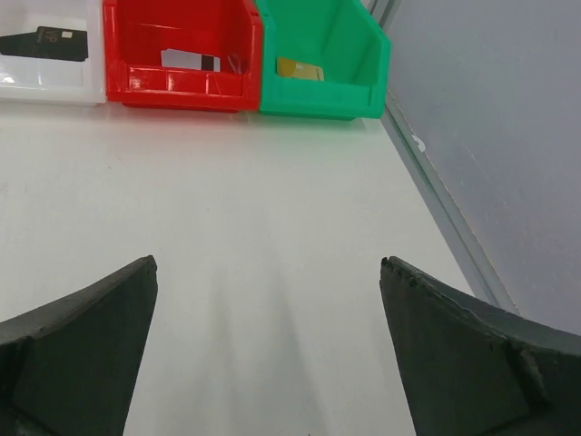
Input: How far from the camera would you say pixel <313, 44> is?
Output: It's about 0.463 metres away.
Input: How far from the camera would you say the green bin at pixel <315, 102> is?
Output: It's about 0.350 metres away.
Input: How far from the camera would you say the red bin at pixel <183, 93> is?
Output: It's about 0.308 metres away.
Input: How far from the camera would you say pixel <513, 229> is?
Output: It's about 0.368 metres away.
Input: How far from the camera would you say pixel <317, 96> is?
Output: It's about 0.349 metres away.
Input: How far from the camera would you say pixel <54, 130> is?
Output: It's about 0.293 metres away.
